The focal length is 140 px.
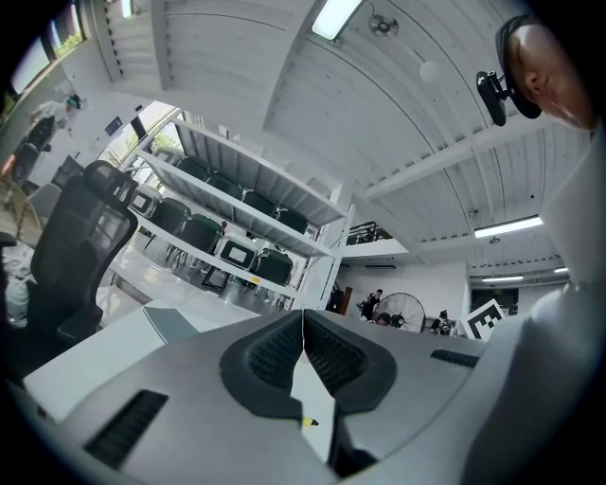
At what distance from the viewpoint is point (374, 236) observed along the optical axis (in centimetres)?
521.4

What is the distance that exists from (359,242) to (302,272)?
186.58 inches

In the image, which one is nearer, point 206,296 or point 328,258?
point 206,296

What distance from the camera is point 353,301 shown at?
5.650m

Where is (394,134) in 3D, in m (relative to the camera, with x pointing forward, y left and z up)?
(1.375, -1.119, 1.339)

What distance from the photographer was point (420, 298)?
3.586 meters

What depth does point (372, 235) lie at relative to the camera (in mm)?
5344

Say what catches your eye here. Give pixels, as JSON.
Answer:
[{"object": "yellow knife", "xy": [310, 422]}]

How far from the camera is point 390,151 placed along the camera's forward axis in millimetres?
1609

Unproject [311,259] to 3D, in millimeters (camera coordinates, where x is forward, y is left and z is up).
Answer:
(1841, -83, -233)

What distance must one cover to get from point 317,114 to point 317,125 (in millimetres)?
167

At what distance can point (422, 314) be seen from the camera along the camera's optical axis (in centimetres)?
153.1

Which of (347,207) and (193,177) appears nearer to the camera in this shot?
(193,177)

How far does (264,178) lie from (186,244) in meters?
0.947

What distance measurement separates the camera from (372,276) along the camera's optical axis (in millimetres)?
5462

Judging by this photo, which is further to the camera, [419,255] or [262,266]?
[419,255]

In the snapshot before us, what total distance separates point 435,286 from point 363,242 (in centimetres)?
313.0

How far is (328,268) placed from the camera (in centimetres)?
182.0
